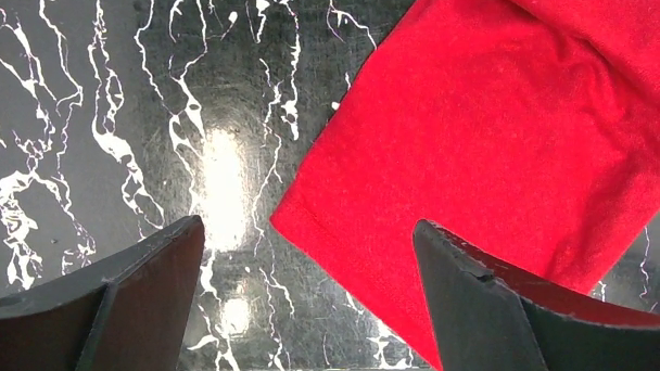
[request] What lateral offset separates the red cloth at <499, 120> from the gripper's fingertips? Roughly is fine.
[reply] right: 0.12m
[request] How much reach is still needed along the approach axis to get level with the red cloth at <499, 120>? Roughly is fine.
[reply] 0.13m
